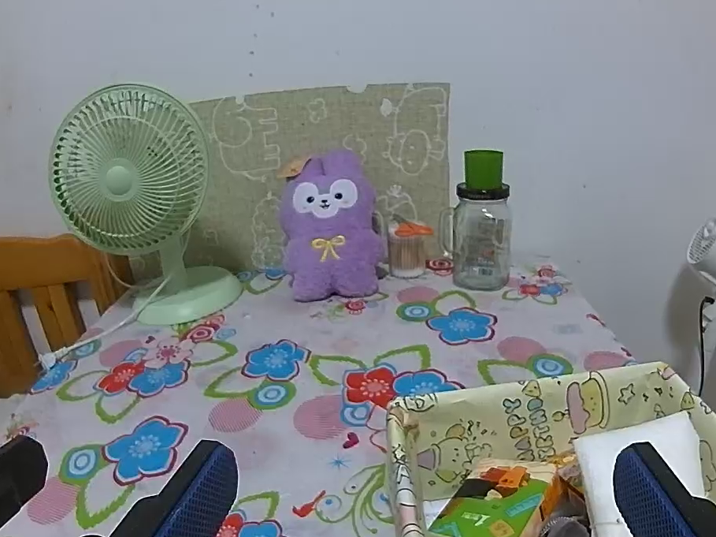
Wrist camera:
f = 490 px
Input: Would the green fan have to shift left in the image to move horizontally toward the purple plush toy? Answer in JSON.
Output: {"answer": "no"}
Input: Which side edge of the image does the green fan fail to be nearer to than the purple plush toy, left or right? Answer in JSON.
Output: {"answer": "right"}
